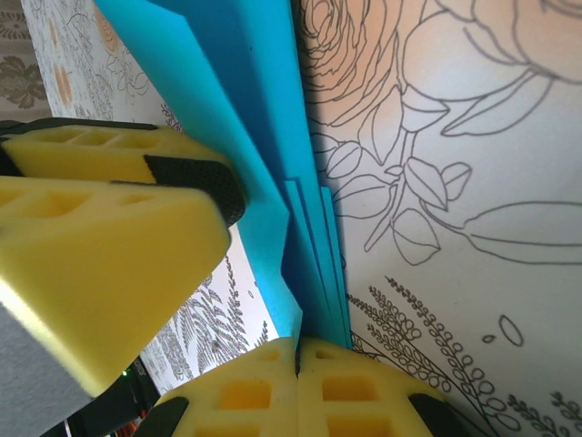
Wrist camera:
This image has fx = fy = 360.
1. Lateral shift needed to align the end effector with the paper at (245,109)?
left 0.011 metres
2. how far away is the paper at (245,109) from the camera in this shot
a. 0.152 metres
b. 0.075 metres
b
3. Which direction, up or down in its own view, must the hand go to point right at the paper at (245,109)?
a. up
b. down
a
